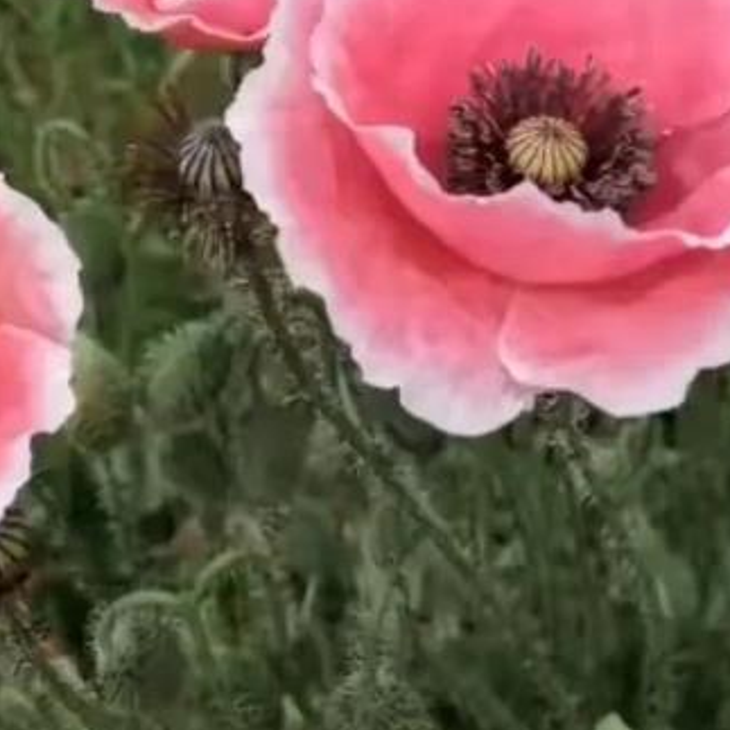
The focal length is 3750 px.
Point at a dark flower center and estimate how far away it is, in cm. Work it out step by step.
Pixel: (550, 136)
Edges: (450, 123), (654, 148)
Span in the image = sqrt((654 - 450)^2 + (148 - 123)^2) = 206 px
Actual span ≈ 2.6 cm
Distance from the camera = focal length * actual span / span in the image = 3750 * 2.6 / 206 = 47.3 cm
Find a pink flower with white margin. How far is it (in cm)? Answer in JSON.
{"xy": [557, 129], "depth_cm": 47.7}
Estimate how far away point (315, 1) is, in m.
0.456
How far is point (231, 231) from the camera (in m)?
0.480
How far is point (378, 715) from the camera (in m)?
0.552
